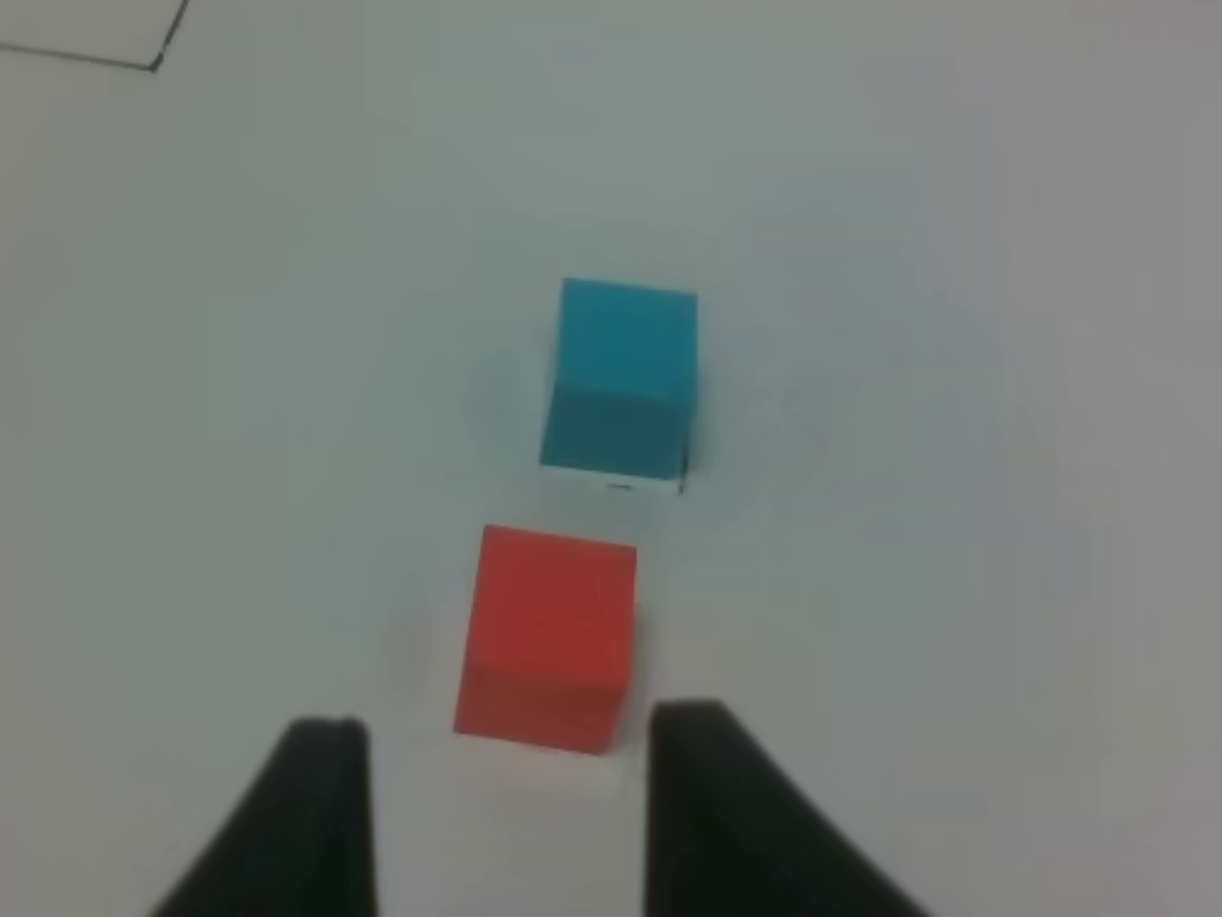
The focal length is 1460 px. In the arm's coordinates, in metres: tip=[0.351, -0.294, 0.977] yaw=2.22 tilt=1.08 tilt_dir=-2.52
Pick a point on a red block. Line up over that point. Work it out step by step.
Red block: at (547, 662)
Where the gripper would land: below the picture
Gap right in the picture ≈ 0.031 m
Gap up in the picture ≈ 0.120 m
Picture right, in the arm's axes = (cos(yaw), sin(yaw)) = (cos(2.22), sin(2.22)) = (-0.605, 0.797)
Picture up, in the arm's axes = (-sin(yaw), cos(yaw)) = (-0.797, -0.605)
Move = gap right × picture right + gap up × picture up = 0.031 × (-0.605, 0.797) + 0.120 × (-0.797, -0.605) = (-0.114, -0.048) m
New position = tip + move = (0.351, -0.294) + (-0.114, -0.048) = (0.237, -0.342) m
Length of the move = √((-0.114)² + (-0.048)²) = 0.124 m
Already lined up (within 0.02 m)? 0.124 ≥ 0.02, so no
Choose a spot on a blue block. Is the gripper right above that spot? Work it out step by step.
Blue block: at (623, 401)
Where the gripper would land: below the picture
Gap right in the picture ≈ 0.057 m
Gap up in the picture ≈ 0.204 m
Picture right, in the arm's axes = (cos(yaw), sin(yaw)) = (cos(2.22), sin(2.22)) = (-0.605, 0.797)
Picture up, in the arm's axes = (-sin(yaw), cos(yaw)) = (-0.797, -0.605)
Move = gap right × picture right + gap up × picture up = 0.057 × (-0.605, 0.797) + 0.204 × (-0.797, -0.605) = (-0.197, -0.078) m
New position = tip + move = (0.351, -0.294) + (-0.197, -0.078) = (0.154, -0.372) m
Length of the move = √((-0.197)² + (-0.078)²) = 0.212 m
Lined up (within 0.02 m)? 0.212 ≥ 0.02, so no
